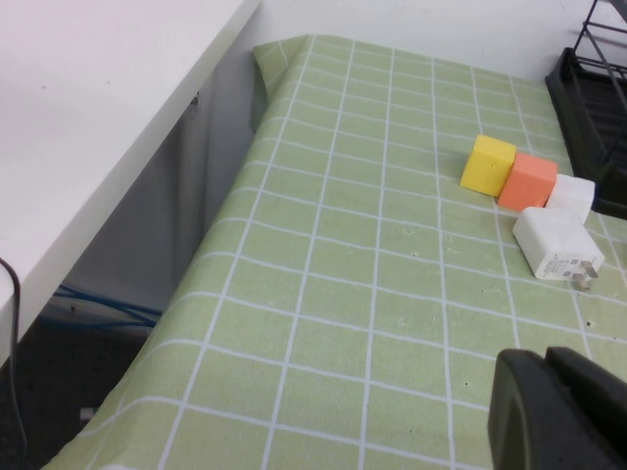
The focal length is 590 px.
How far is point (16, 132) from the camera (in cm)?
44.1
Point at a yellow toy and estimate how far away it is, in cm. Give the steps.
Location: (491, 161)
Endpoints: (480, 192), (497, 140)
Span in the image = sqrt((497 - 480)^2 + (192 - 140)^2) = 55 px
Real span: about 4.6 cm
Depth = focal length * real span / span in the image = 590 * 4.6 / 55 = 49.3 cm
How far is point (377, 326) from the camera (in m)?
0.374
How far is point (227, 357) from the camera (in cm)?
33.7
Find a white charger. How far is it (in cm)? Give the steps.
Location: (560, 250)
Endpoints: (532, 208), (583, 287)
Span in the image = sqrt((583 - 532)^2 + (287 - 208)^2) = 94 px
Real span: about 6.9 cm
Depth = focal length * real span / span in the image = 590 * 6.9 / 94 = 43.3 cm
